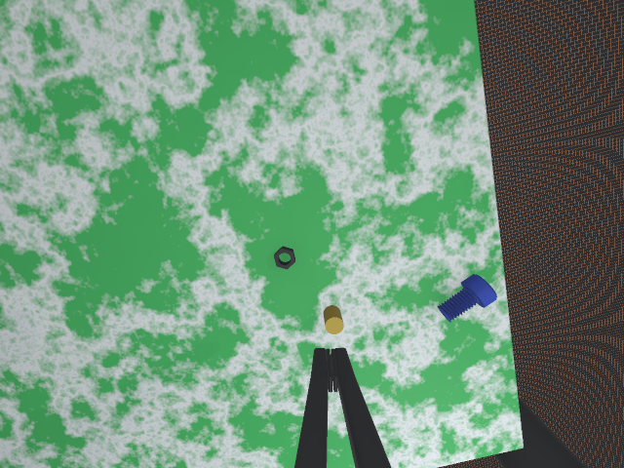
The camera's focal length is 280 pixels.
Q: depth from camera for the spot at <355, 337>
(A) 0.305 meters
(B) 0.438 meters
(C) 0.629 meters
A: (A) 0.305 meters
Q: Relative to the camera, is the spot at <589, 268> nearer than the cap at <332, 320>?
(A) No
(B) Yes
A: (A) No
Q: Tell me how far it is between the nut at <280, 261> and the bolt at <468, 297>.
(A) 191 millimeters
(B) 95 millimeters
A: (A) 191 millimeters
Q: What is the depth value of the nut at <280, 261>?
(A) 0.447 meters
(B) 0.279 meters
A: (B) 0.279 meters
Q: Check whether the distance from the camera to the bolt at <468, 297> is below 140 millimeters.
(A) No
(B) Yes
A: (A) No
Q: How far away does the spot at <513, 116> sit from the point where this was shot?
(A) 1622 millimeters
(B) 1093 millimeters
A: (B) 1093 millimeters
